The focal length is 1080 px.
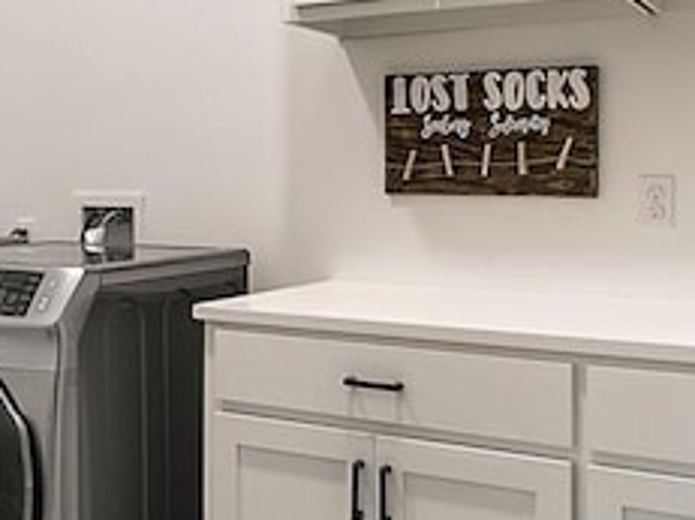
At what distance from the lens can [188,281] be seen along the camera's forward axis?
2426mm

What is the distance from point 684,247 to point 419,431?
72 centimetres

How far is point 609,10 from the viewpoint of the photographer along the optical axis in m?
2.29

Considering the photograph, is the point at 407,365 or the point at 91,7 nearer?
the point at 407,365

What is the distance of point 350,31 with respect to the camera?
2548 millimetres

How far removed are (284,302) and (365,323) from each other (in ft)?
0.93

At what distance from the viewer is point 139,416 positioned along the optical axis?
2.29 metres

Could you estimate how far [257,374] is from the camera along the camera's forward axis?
6.98ft

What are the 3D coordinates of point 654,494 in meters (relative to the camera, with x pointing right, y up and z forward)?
(0.48, -0.37, 1.80)

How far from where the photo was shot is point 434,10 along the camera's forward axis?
2.24 meters

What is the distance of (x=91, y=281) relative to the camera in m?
2.12

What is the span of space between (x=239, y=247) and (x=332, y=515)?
93cm

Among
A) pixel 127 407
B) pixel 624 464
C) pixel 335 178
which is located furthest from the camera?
pixel 335 178

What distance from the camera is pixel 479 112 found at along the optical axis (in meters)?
2.47

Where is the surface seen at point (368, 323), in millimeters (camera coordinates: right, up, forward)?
(35, -114, 2011)

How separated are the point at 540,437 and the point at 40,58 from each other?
1944 millimetres

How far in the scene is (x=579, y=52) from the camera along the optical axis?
7.77 feet

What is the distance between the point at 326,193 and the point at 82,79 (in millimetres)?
868

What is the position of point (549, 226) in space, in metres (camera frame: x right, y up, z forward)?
(0.44, 0.08, 2.43)

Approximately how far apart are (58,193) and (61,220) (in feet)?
0.26

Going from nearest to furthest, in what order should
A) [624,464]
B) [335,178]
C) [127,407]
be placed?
1. [624,464]
2. [127,407]
3. [335,178]

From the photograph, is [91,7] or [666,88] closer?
[666,88]

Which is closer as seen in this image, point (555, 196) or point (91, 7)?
point (555, 196)
